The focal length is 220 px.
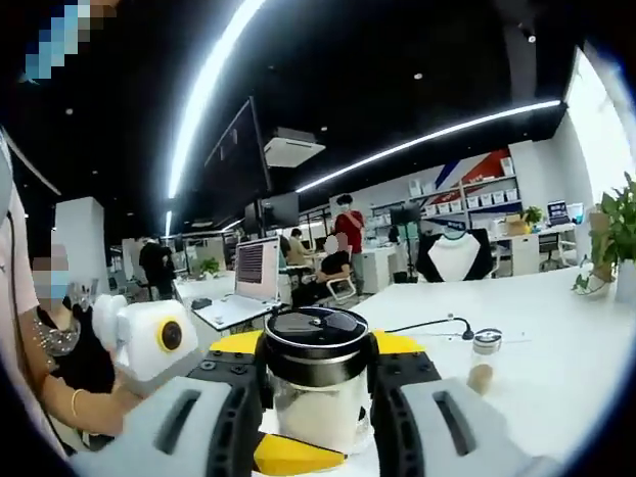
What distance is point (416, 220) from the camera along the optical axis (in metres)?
3.618

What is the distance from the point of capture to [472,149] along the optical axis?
3818 millimetres

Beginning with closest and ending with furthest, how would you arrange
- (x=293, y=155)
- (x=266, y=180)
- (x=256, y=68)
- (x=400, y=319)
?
(x=266, y=180), (x=400, y=319), (x=256, y=68), (x=293, y=155)

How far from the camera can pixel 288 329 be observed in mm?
97

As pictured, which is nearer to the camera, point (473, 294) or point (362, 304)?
point (473, 294)

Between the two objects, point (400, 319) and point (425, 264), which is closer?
point (400, 319)

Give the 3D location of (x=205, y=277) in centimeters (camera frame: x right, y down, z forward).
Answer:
(-170.1, 58.8, 290.0)

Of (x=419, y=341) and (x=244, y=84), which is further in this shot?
(x=244, y=84)

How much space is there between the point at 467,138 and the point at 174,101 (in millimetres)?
5438

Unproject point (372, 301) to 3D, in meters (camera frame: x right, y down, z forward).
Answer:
(0.257, 0.298, 0.961)

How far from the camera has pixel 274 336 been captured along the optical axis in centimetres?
8.9

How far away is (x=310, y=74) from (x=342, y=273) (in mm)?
2179

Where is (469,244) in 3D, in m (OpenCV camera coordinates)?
(0.852, 0.036, 0.993)

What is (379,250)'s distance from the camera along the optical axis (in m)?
3.536

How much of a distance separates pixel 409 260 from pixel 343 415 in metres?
4.310

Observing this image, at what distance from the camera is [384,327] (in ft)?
2.146

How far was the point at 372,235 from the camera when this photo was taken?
565.4 centimetres

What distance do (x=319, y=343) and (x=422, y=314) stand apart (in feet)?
2.434

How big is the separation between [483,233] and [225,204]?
1.329 m

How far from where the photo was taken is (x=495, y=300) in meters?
0.570

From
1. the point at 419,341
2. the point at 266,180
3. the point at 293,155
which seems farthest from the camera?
the point at 293,155

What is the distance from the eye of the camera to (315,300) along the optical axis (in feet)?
7.246

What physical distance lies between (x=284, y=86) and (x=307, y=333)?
2.561 meters
